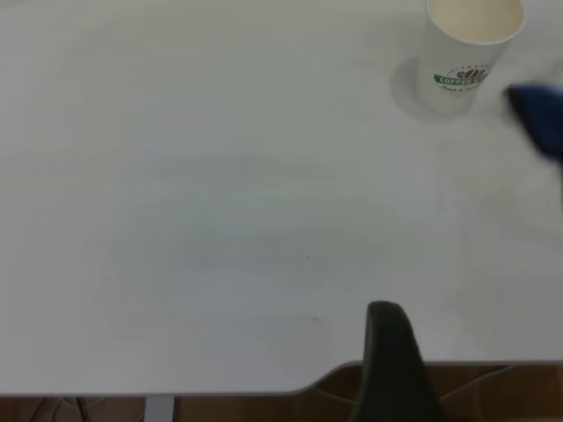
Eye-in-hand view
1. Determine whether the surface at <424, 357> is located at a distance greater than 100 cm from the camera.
no
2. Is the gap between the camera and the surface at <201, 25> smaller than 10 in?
no
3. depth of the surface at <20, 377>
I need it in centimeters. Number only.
46.4
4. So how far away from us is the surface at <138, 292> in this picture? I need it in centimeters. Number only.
49.6
